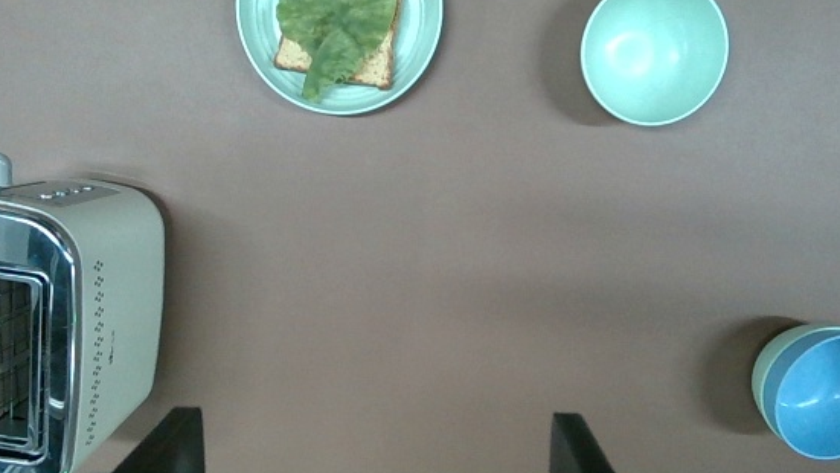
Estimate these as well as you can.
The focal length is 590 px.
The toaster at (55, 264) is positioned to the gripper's left.
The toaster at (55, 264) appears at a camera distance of 45.4 centimetres.
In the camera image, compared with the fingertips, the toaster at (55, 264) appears higher.
